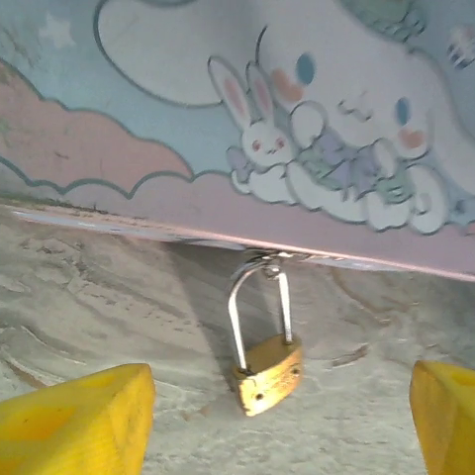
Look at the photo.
Operator: distance left right from fingers to the pastel cartoon-rabbit tin near (300, 118) (inches)?
Robot: 0.2 inches right.
Operator: Sideways, where's the tiny brass-gold metal padlock near (267, 370) compared to the fingertips (inches)?
Robot: 0.2 inches left.
Operator: From the fingertips, how far forward (along the gripper axis) is the tiny brass-gold metal padlock near (267, 370)?
A: 1.6 inches B: 2.8 inches C: 1.0 inches
Robot: A: 1.6 inches
Operator: How far is the pastel cartoon-rabbit tin near (300, 118) from me, looking through this camera?
A: 3.8 inches B: 2.4 inches
Robot: A: 3.8 inches
